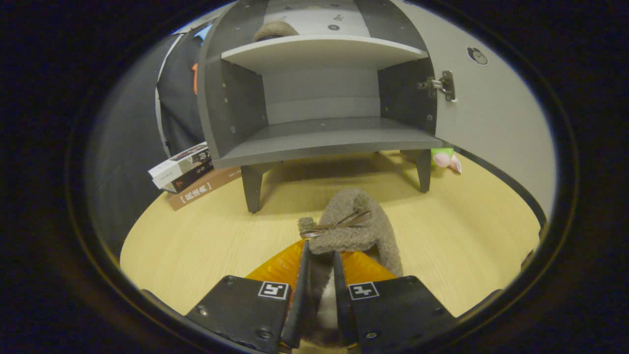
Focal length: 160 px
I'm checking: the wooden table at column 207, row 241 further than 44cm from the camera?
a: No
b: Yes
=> a
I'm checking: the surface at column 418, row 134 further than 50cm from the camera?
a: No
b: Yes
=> a
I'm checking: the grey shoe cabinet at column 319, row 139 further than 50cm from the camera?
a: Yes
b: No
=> b
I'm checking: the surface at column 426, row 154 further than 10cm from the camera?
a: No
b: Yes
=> b
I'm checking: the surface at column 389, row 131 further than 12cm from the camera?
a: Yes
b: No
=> a
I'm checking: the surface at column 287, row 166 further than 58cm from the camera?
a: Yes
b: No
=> b
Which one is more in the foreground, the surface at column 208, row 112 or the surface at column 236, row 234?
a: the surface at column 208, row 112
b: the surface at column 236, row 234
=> a
